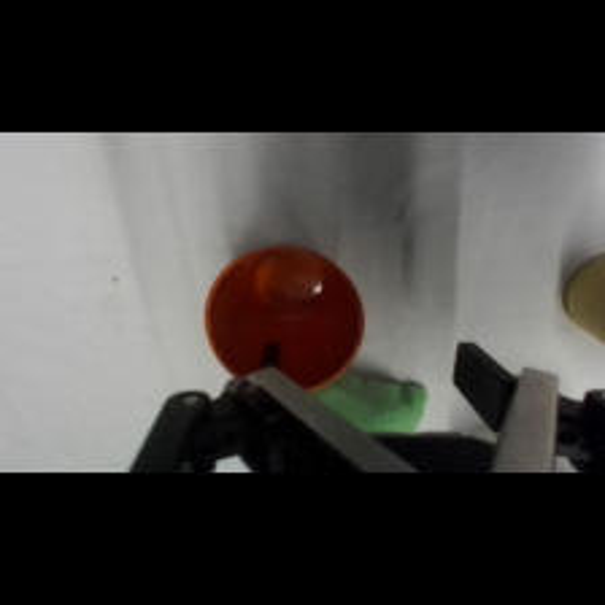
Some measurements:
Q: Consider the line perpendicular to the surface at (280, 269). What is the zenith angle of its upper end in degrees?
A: 4 degrees
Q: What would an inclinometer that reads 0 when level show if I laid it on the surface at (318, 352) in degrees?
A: 79 degrees
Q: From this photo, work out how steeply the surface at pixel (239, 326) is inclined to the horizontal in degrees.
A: 79 degrees
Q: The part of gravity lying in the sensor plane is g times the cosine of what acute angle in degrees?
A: 74 degrees
